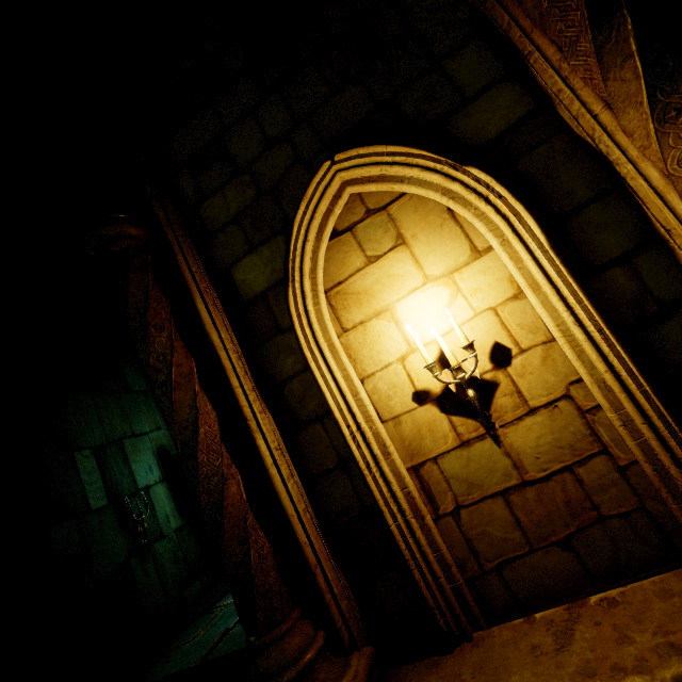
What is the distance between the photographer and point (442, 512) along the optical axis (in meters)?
2.86

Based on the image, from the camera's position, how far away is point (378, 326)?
3.13 metres

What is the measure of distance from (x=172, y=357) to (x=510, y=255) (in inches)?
120

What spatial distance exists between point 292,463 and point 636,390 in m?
2.67

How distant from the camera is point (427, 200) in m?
3.07

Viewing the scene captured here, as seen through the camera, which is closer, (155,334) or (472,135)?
(472,135)

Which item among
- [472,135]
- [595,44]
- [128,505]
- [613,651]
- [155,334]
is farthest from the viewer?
[128,505]

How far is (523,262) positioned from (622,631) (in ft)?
8.09

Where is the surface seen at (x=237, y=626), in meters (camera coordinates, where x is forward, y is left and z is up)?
(5.41, 1.65, -4.52)

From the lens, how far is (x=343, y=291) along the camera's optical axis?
3.26 metres

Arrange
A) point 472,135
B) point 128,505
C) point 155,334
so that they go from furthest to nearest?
point 128,505, point 155,334, point 472,135

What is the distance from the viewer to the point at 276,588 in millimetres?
2740

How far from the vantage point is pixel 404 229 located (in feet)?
10.2

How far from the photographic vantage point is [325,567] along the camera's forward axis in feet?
9.34

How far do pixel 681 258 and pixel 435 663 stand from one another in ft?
10.9

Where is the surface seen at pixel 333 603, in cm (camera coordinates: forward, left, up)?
(277, 6, -213)

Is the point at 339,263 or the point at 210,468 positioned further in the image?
the point at 339,263

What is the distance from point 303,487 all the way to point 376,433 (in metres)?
0.81

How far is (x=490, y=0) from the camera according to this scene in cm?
274

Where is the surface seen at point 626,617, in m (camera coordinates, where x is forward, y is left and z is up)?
(2.12, -1.77, -1.72)

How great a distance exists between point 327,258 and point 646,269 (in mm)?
2461

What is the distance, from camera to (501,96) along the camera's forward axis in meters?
2.73

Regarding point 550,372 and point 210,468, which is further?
point 210,468
